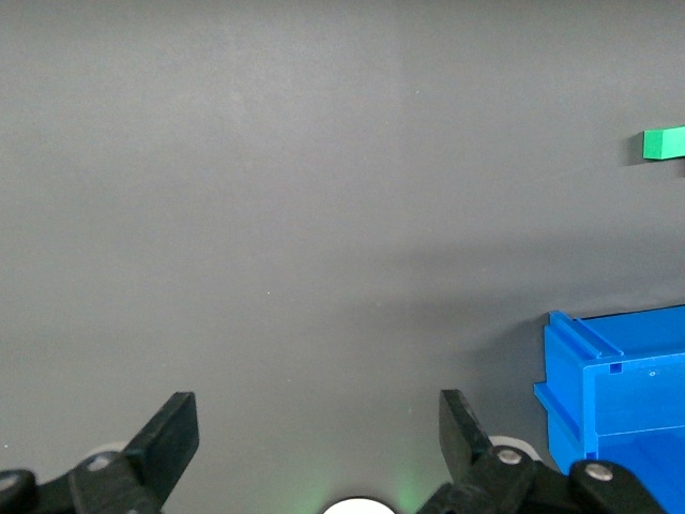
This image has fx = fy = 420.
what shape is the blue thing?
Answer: a boxy, open bin
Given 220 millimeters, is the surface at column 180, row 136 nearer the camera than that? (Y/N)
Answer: N.
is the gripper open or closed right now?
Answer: the gripper is open, with a wide gap between its fingers.
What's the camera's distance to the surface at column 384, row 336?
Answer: 614 millimeters.
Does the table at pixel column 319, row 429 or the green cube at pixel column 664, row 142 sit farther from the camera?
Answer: The table.
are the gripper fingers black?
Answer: yes, they're black
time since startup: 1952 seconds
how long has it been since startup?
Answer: it's been 1952 seconds since startup.
